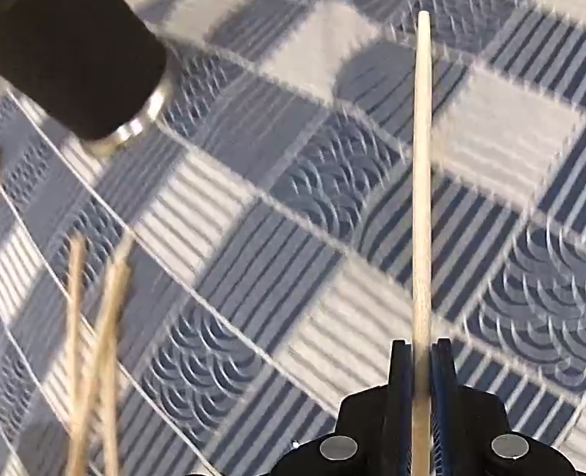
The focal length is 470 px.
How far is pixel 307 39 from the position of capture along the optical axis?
1.123ft

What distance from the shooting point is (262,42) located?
14.18 inches

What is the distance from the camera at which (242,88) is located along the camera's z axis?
1.146 ft

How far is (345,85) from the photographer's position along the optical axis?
12.34 inches

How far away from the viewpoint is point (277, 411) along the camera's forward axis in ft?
0.84

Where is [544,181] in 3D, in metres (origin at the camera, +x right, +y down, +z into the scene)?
(0.141, -0.033, 0.241)

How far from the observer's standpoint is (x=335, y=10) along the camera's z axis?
0.34m

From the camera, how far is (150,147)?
1.204ft

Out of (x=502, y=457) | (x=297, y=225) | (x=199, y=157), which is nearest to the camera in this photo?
(x=502, y=457)

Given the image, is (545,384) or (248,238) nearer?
(545,384)

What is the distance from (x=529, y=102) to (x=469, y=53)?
0.06 meters

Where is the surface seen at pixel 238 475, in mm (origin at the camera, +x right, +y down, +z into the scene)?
(-38, 136, 253)

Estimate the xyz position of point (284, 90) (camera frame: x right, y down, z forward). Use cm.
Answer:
(-0.9, -10.6, 33.2)

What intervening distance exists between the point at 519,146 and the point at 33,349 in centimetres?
39.7

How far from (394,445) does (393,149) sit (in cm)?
22.6

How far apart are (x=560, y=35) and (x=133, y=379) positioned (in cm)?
37.3

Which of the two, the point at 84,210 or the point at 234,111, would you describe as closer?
the point at 234,111

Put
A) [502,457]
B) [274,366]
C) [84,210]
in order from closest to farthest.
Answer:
[502,457] → [274,366] → [84,210]

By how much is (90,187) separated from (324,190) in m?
0.22

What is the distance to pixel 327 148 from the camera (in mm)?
301

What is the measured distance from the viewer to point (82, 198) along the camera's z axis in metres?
0.38

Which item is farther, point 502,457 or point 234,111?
point 234,111

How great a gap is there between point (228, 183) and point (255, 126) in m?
0.05
